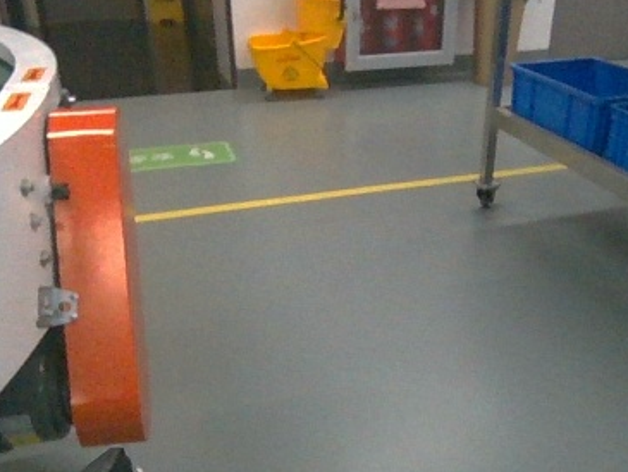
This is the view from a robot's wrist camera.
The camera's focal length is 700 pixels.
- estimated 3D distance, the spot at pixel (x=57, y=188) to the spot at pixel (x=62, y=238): 6.3 centimeters
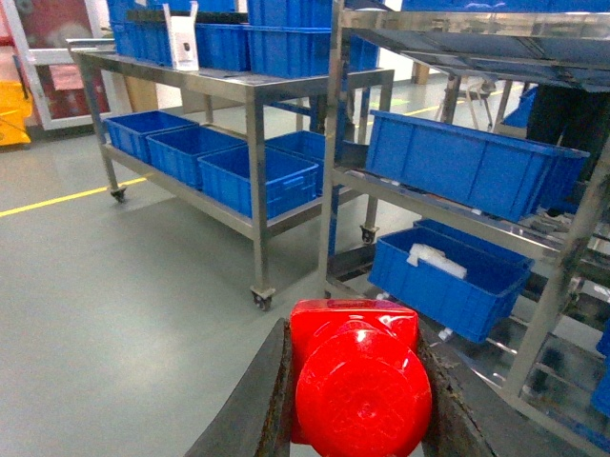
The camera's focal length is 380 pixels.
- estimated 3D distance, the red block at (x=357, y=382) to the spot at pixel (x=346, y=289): 127.0 centimeters
